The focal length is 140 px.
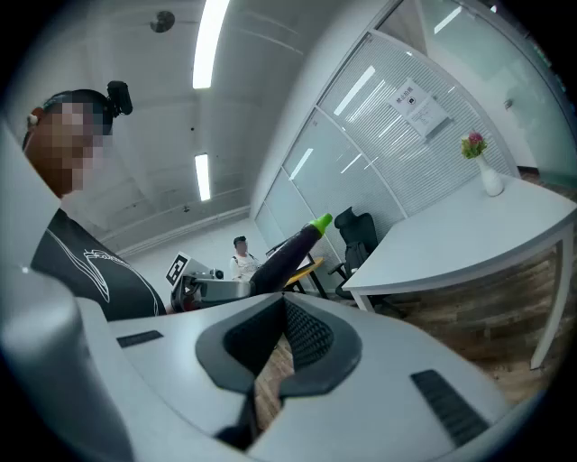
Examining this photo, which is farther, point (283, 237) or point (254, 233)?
point (254, 233)

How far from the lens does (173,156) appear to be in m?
2.19

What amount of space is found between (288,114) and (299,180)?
3.523 feet

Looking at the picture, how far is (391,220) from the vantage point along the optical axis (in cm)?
124.3

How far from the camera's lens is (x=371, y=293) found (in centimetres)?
57.8

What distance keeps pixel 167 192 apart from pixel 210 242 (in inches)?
71.00

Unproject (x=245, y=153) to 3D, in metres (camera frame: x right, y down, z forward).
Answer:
(-1.096, -1.949, 3.208)

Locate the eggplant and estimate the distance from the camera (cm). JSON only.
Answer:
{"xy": [288, 249], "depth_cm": 17.0}

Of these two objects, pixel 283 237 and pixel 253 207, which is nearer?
pixel 283 237

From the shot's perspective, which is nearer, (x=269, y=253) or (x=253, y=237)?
(x=269, y=253)

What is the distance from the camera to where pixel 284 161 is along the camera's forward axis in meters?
2.27

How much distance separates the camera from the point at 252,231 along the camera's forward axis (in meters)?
4.18

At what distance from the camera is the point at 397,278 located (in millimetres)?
464

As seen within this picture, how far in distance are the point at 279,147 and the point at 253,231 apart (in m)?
2.66

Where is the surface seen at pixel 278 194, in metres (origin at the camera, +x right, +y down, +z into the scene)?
(-0.200, -0.707, 2.754)

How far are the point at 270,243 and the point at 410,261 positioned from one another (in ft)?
11.58

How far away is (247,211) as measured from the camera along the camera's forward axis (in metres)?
4.23

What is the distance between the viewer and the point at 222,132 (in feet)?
7.80
